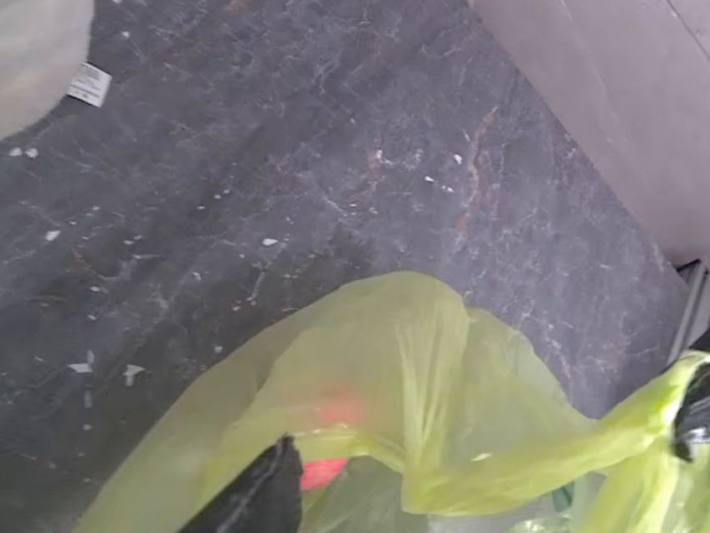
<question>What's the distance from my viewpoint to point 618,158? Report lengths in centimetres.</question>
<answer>Depth: 69.2 cm.</answer>
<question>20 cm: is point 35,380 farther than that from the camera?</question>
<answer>yes</answer>
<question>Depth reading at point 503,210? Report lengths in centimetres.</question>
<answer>About 56.7 cm from the camera.</answer>
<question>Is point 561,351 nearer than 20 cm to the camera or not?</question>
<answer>no</answer>
